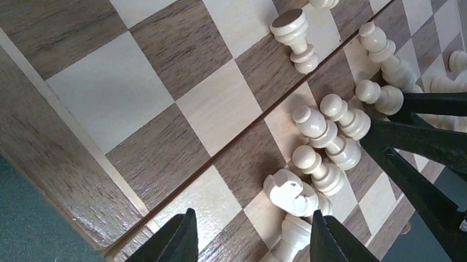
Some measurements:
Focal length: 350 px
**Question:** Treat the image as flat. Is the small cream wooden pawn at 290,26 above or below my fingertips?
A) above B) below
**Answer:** A) above

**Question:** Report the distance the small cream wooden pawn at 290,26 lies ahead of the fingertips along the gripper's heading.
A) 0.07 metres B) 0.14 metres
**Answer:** A) 0.07 metres

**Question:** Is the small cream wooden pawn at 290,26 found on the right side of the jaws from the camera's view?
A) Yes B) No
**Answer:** A) Yes

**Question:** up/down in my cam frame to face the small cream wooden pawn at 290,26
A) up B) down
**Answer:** A) up

